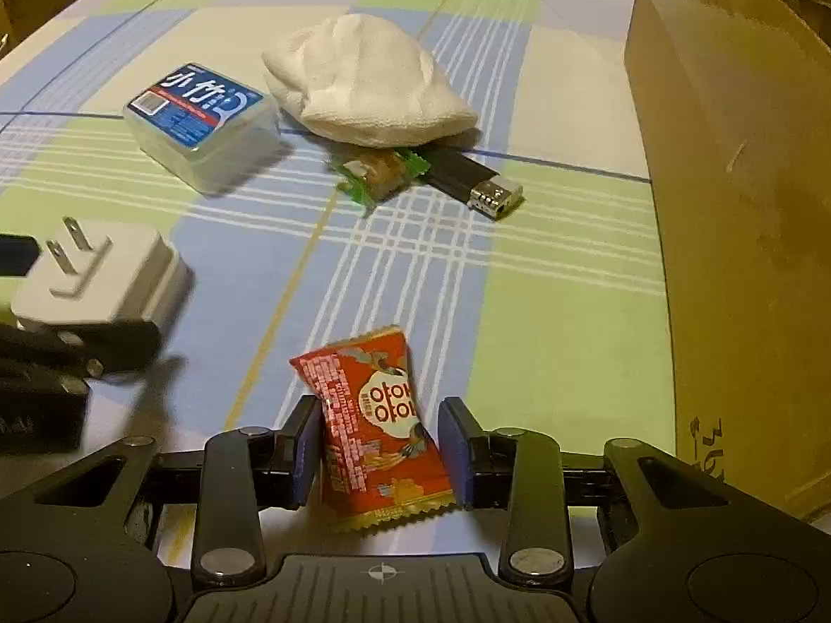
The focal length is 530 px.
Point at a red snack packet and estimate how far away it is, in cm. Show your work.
Position in the image: (373, 426)
Opposite edges: (342, 341), (396, 521)
Size in pixels = sqrt((396 - 342)^2 + (521 - 341)^2) = 188 px
Real size ≈ 5.2 cm
Depth = focal length * real size / size in pixels = 530 * 5.2 / 188 = 14.7 cm
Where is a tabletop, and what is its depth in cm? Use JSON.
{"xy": [560, 246], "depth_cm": 22.2}
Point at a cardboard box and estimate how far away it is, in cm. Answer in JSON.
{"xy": [772, 218], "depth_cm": 11.1}
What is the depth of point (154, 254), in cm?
18.8
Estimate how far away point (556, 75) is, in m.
0.32
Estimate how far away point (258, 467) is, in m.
0.10
